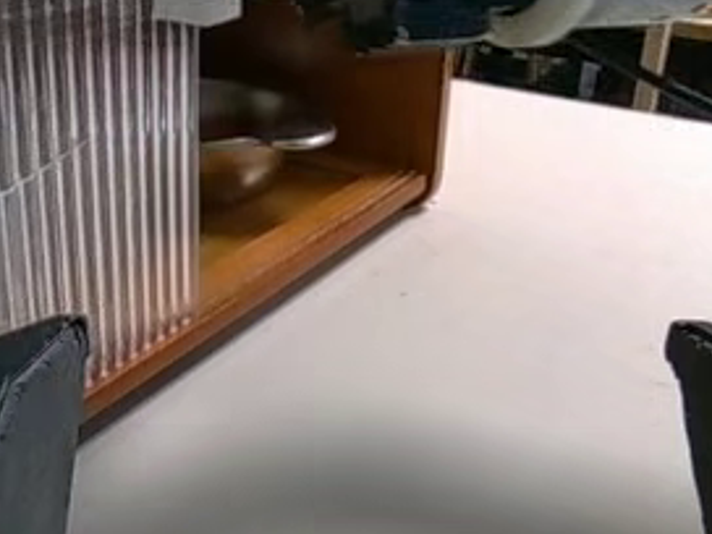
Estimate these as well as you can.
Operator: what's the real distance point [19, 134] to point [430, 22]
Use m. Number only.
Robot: 0.118
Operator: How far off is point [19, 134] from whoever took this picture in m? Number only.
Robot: 0.283
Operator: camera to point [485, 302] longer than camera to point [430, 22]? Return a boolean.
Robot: True
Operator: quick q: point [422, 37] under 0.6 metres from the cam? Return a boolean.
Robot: True
